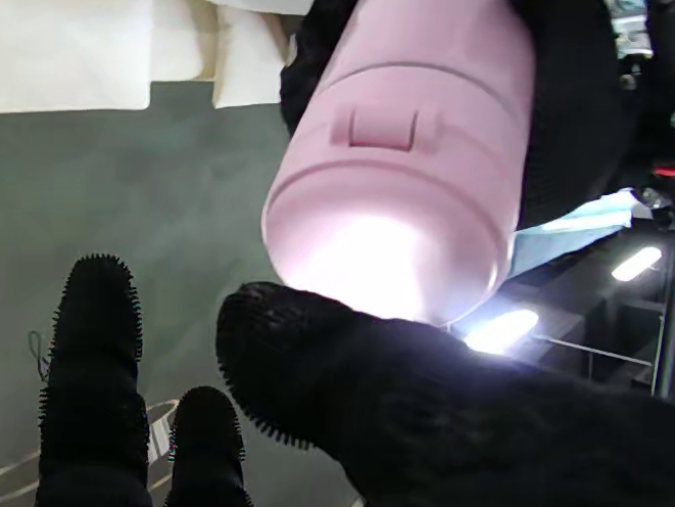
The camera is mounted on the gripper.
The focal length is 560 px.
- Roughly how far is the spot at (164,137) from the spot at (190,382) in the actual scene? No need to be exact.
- 0.39 m
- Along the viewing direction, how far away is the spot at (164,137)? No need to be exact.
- 0.79 m
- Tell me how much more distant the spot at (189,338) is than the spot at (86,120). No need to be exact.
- 0.18 m
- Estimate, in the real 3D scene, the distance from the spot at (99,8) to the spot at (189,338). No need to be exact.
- 0.49 m
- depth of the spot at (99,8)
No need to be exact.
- 0.65 m
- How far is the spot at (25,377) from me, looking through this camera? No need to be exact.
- 0.63 m
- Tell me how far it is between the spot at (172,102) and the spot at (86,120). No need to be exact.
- 0.15 m
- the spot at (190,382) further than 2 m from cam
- no
